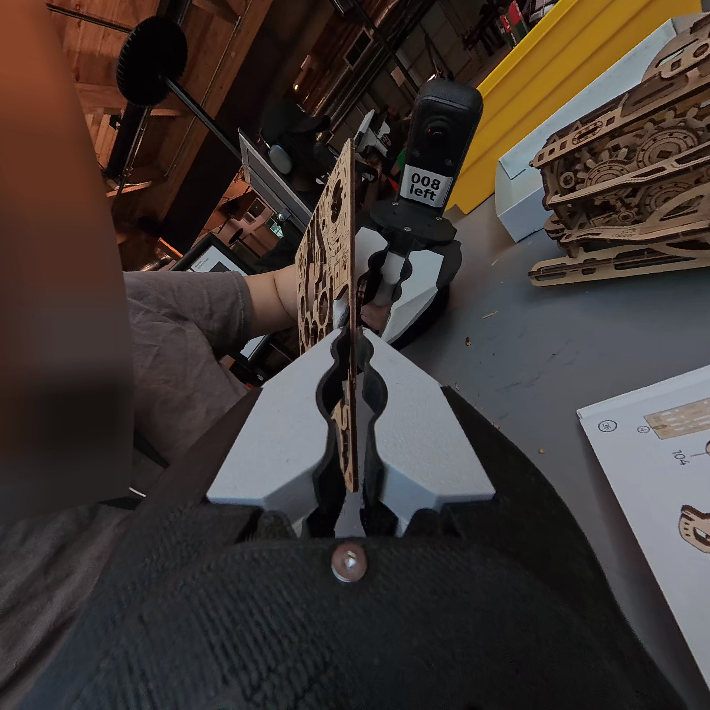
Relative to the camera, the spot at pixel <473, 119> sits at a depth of 19.2 cm.
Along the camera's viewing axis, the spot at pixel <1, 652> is 18.4 cm out.
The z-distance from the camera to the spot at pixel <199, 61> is 398.8 cm.
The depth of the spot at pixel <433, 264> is 21.5 cm.
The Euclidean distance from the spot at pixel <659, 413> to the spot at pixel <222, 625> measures 15.9 cm.
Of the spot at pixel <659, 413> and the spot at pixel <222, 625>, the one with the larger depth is the spot at pixel <659, 413>.
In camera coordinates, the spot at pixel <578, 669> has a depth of 4.0 cm.
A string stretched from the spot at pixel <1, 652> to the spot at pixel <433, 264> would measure 37.2 cm.
